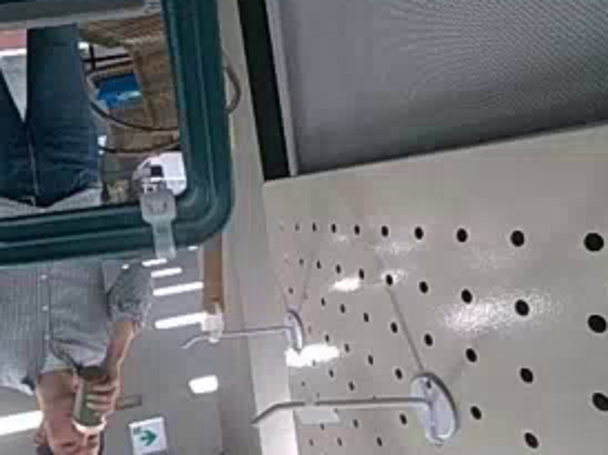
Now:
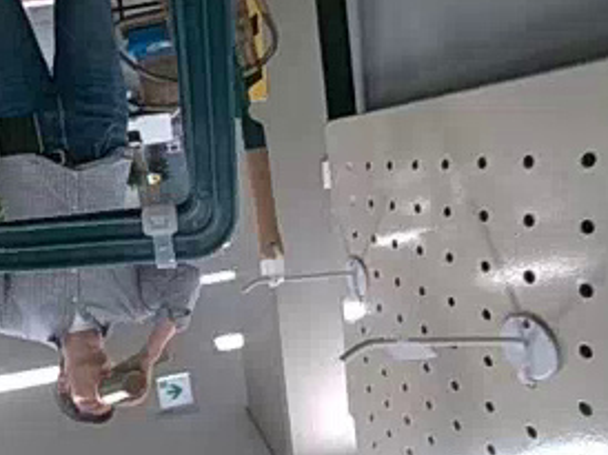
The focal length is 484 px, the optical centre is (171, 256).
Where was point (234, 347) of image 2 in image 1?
[209, 389]
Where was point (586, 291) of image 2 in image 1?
[472, 356]
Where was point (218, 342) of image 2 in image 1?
[193, 385]
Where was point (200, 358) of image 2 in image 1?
[175, 402]
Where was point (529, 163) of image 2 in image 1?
[419, 234]
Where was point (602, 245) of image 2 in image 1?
[479, 314]
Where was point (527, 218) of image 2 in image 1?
[422, 285]
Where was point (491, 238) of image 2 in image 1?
[396, 301]
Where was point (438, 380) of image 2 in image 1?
[365, 436]
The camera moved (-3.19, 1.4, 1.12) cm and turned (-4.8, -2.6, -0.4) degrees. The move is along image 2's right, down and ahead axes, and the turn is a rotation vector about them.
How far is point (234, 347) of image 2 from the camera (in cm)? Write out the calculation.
In image 1: (209, 389)
Lens distortion: small
With the camera's turn undone = (209, 389) rotated by (4.8, 2.6, 0.4) degrees = (229, 347)
Disparity in x = 229 - 234 = -5 px, too small to triangulate
Depth ≈ 347.6 cm
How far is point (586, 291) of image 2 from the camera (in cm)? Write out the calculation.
In image 1: (472, 356)
Lens distortion: small
With the camera's turn undone = (472, 356) rotated by (4.8, 2.6, 0.4) degrees = (498, 319)
Disparity in x = 498 - 586 = -88 px
Pixels from centre = 498 - 171 = 327 px
Depth = (focal length × move right - pixels from centre × move ahead) / disparity = (484 × (-3.19) - 327 × 1.12) / (-88) = (-1543.96 - 366.24) / (-88) = -1910.2 / (-88) = 21.7 cm
